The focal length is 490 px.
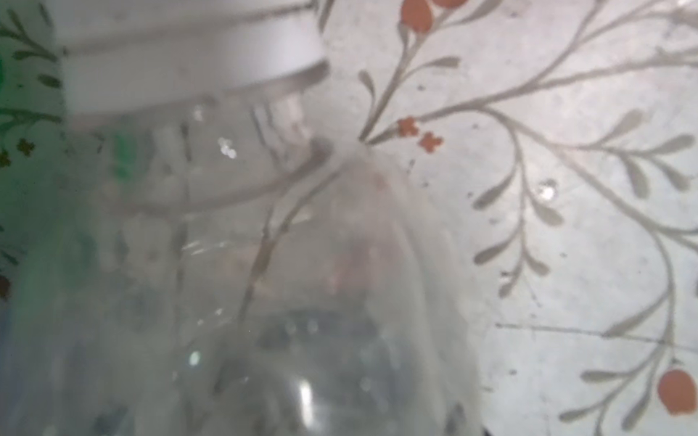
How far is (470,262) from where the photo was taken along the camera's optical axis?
10.3cm

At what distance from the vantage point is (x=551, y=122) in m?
0.092

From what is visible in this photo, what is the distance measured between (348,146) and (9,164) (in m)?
0.075

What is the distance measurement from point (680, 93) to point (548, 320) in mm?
46

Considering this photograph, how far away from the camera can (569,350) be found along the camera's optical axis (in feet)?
0.362

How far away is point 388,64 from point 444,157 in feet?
0.065

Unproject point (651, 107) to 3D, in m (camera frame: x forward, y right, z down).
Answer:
(0.090, 0.051, -0.018)

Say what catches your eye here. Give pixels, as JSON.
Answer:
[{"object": "clear white-capped bottle", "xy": [234, 323]}]

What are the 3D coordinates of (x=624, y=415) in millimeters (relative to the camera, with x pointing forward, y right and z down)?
(116, 56, 37)

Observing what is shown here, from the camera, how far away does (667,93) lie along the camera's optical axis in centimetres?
8.9

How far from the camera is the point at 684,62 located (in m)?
0.087

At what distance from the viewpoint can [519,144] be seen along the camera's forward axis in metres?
0.094

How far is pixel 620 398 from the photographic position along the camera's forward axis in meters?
0.114

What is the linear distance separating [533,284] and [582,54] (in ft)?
0.138

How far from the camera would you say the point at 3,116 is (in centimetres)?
9.5
